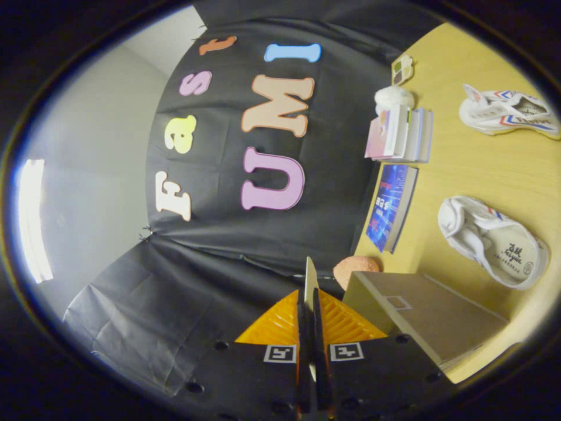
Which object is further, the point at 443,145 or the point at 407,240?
the point at 407,240

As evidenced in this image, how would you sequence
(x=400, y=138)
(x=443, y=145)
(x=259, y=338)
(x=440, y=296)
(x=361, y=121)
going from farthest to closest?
(x=361, y=121), (x=400, y=138), (x=443, y=145), (x=440, y=296), (x=259, y=338)

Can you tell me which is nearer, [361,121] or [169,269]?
[361,121]

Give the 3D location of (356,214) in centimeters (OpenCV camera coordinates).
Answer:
(36.1, 2.2, 86.2)

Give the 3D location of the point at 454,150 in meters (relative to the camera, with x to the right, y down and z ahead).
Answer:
(0.360, -0.155, 0.259)

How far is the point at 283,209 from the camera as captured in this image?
0.928 meters

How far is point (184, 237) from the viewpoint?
3.555ft

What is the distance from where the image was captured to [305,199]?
89.4 centimetres

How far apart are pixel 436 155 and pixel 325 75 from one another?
2.354 ft

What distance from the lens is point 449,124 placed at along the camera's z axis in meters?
0.268

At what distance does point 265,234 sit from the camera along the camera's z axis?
0.985 meters

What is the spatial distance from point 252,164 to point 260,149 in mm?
91

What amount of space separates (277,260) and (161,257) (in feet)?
2.248

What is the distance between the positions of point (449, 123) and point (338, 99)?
0.585 metres

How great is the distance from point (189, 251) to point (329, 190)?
859mm

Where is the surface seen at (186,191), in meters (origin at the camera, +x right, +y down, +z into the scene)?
(-0.541, -0.127, 1.006)

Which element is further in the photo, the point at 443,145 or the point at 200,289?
the point at 200,289

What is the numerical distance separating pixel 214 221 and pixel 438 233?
1.000m

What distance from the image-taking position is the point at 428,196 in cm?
35.3

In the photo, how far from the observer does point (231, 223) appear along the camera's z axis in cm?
100.1

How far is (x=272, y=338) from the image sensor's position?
7.2cm

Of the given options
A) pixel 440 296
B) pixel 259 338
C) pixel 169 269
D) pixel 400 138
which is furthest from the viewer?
pixel 169 269

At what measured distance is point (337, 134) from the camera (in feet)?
2.545
